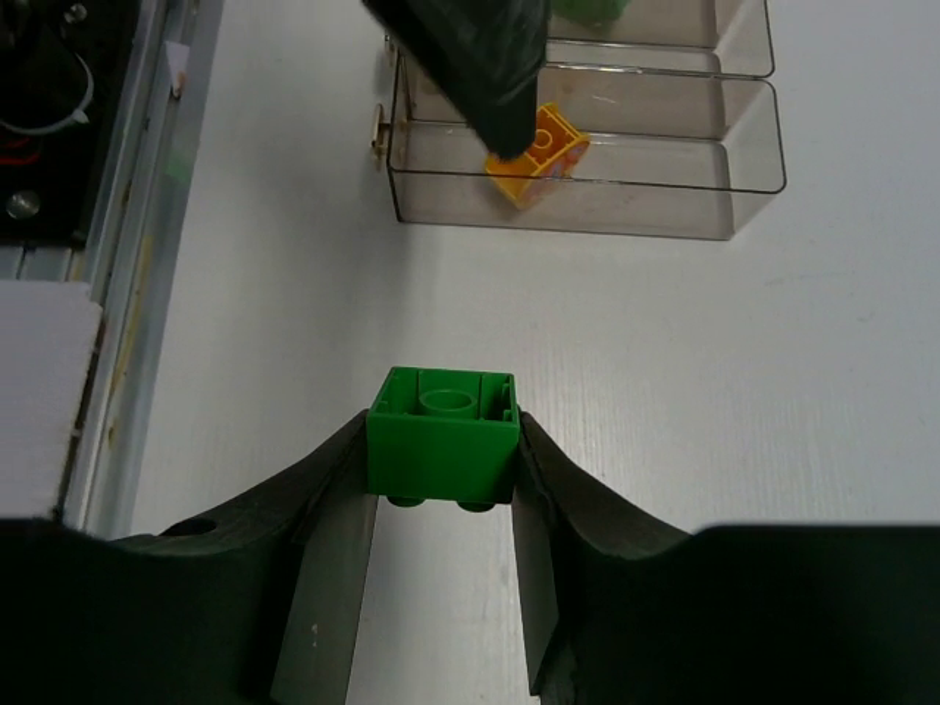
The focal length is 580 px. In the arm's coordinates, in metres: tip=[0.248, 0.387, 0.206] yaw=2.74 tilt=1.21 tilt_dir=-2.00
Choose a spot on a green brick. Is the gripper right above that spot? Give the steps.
Green brick: pixel (442, 426)
Where the gripper would land: (446, 425)
Gap right in the picture: about -0.002 m
Gap up in the picture: about -0.006 m
Picture right, in the arm's axes = (cos(yaw), sin(yaw)) = (cos(2.74), sin(2.74)) = (-0.920, 0.391)
Picture up, in the arm's axes = (-sin(yaw), cos(yaw)) = (-0.391, -0.920)
Move = gap right * picture right + gap up * picture up = -0.002 * (-0.920, 0.391) + (-0.006) * (-0.391, -0.920) = (0.004, 0.005) m
New position = tip + move = (0.248, 0.387) + (0.004, 0.005) = (0.252, 0.392) m
Distance to move = sqrt(0.004^2 + 0.005^2) = 0.006 m
Lined up (within 0.02 m)? 0.006 < 0.02, so yes
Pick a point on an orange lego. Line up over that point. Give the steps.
Orange lego: pixel (523, 176)
Where the gripper would land: (446, 425)
Gap right in the picture: about 0.042 m
Gap up in the picture: about 0.167 m
Picture right, in the arm's axes = (cos(yaw), sin(yaw)) = (cos(2.74), sin(2.74)) = (-0.920, 0.391)
Picture up, in the arm's axes = (-sin(yaw), cos(yaw)) = (-0.391, -0.920)
Move = gap right * picture right + gap up * picture up = 0.042 * (-0.920, 0.391) + 0.167 * (-0.391, -0.920) = (-0.104, -0.137) m
New position = tip + move = (0.248, 0.387) + (-0.104, -0.137) = (0.144, 0.250) m
Distance to move = sqrt((-0.104)^2 + (-0.137)^2) = 0.172 m
Lined up to begin with (within 0.02 m)? 0.172 >= 0.02, so no
